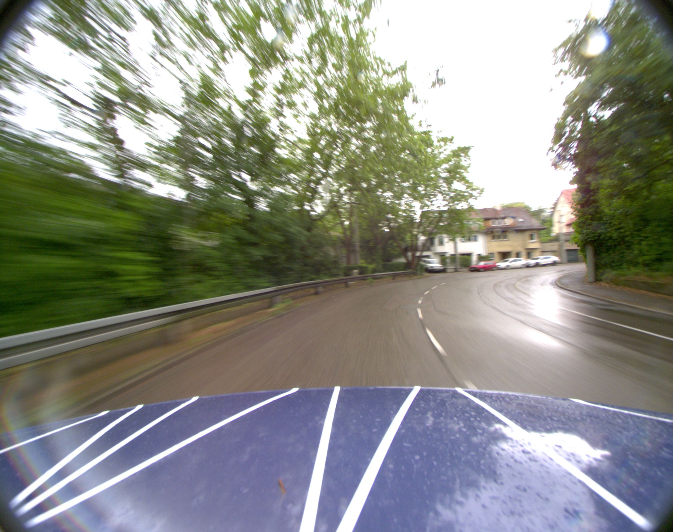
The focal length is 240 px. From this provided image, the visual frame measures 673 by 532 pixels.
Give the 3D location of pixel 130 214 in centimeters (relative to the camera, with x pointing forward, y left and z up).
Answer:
(629, 551, 143)

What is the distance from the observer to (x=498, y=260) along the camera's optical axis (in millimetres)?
37783

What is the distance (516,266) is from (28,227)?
139 feet

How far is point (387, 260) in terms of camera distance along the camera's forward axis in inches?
1632

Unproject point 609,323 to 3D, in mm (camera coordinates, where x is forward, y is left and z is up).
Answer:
(12226, -14037, -2811)

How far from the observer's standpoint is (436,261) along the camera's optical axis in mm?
35071

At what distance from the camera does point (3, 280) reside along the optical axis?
146 inches

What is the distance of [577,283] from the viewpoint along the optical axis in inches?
580

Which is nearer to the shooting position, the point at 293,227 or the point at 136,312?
the point at 136,312

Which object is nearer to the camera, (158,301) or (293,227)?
(158,301)

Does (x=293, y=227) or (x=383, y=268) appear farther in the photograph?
(x=383, y=268)

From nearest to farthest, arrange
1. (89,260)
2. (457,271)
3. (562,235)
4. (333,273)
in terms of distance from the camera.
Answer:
(89,260) < (333,273) < (457,271) < (562,235)

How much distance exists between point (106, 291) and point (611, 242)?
20278mm

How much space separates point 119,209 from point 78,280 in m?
2.64

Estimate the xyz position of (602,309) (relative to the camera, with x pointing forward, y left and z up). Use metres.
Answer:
(8.52, -9.54, -1.47)

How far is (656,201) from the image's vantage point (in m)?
10.7

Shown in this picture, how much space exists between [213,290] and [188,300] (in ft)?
3.77

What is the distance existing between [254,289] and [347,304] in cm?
407

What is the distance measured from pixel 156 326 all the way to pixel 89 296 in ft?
9.19

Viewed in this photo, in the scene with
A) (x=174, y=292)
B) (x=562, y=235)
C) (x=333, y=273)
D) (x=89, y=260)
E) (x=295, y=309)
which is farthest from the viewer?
(x=562, y=235)

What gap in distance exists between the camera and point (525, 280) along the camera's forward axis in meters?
37.6

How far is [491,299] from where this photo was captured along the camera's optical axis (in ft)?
36.9

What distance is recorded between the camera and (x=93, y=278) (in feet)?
17.0
